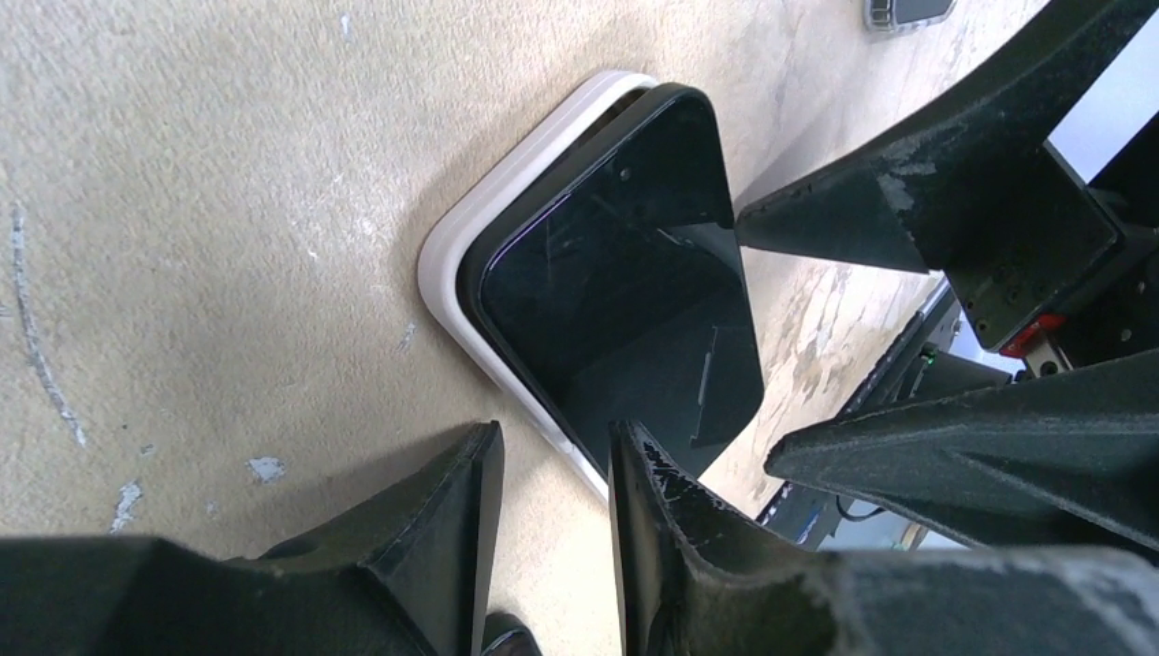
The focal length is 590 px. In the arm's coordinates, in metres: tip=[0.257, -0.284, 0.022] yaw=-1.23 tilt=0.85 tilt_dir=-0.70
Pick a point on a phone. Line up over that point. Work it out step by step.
Phone: at (602, 293)
Spot straight below the gripper: (556, 432)
Offset right in the picture: about 0.010 m
Offset up in the picture: about 0.037 m
Picture right, in the arm's axes = (cos(yaw), sin(yaw)) = (cos(-1.23), sin(-1.23)) = (0.334, -0.942)
Picture up, in the arm's axes = (-sin(yaw), cos(yaw)) = (0.942, 0.334)
Move = offset right * picture right + offset up * picture up = 0.010 * (0.334, -0.942) + 0.037 * (0.942, 0.334) = (0.038, 0.003) m
New position = tip + move = (0.257, -0.284) + (0.038, 0.003) = (0.295, -0.281) m
Distance to move = sqrt(0.038^2 + 0.003^2) = 0.038 m
Lined up before moving (within 0.02 m)? 0.038 >= 0.02, so no
